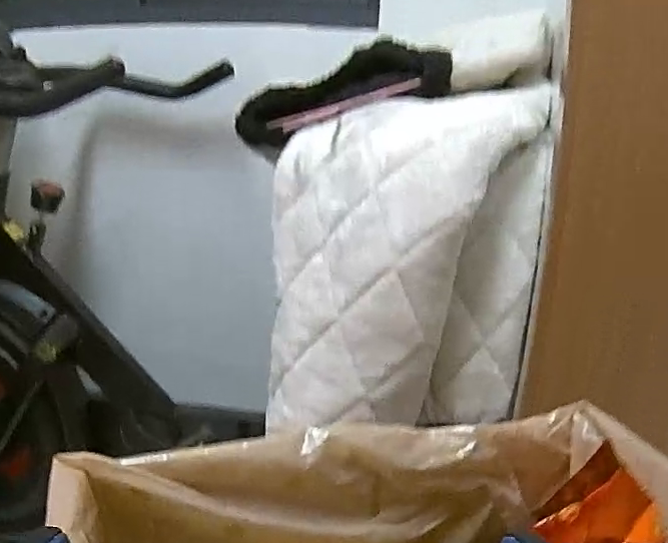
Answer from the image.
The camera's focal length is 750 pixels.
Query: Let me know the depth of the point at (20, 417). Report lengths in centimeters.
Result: That's 113.7 centimeters.
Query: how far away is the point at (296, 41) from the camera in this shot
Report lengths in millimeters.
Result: Roughly 1206 millimeters.
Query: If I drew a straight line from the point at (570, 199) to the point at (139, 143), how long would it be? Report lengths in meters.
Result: I'd say 0.911 meters.
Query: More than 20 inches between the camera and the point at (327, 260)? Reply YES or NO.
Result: YES
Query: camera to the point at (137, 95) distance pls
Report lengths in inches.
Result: Its depth is about 51.0 inches.
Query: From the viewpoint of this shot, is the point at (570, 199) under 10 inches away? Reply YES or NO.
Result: NO
